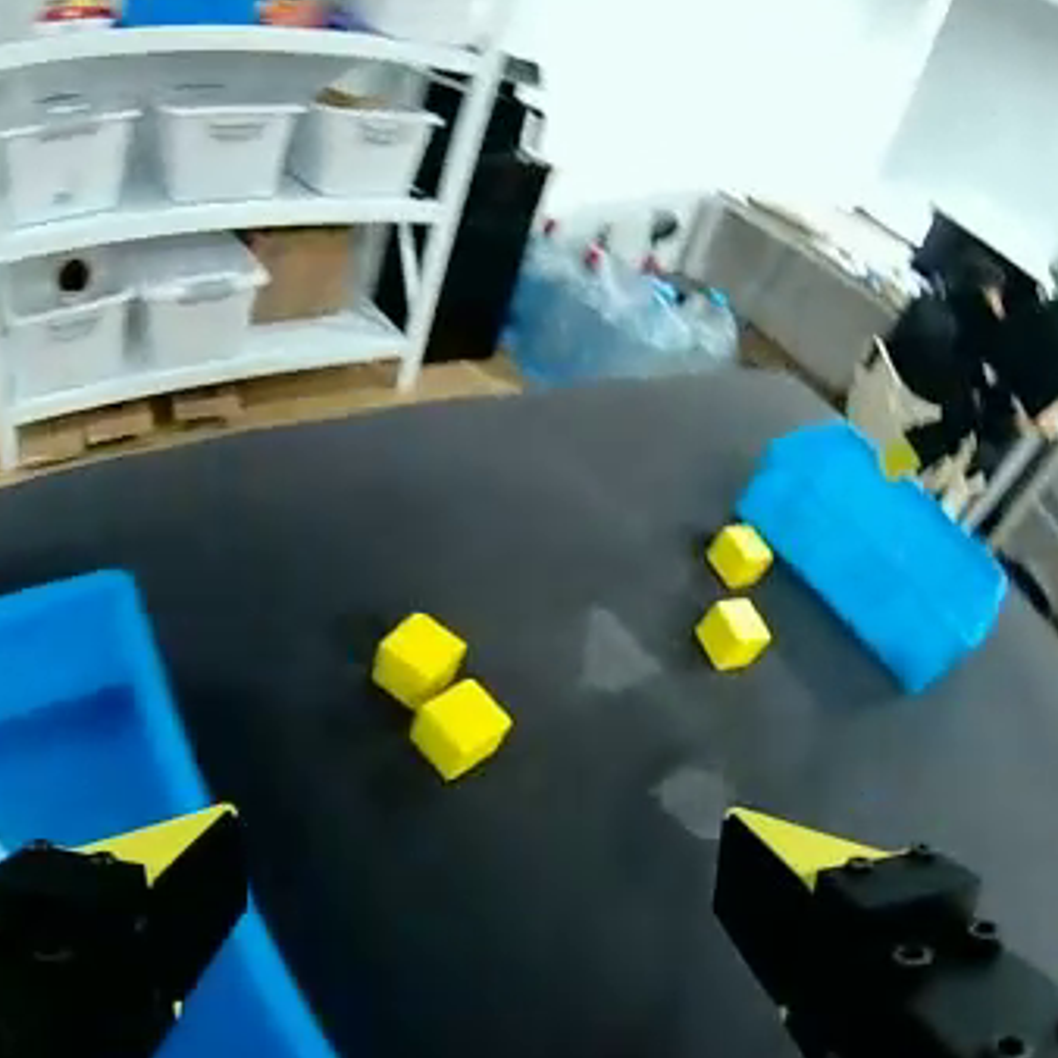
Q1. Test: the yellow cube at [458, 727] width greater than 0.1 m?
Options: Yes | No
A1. No

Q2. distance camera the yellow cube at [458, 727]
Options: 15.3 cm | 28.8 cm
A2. 28.8 cm

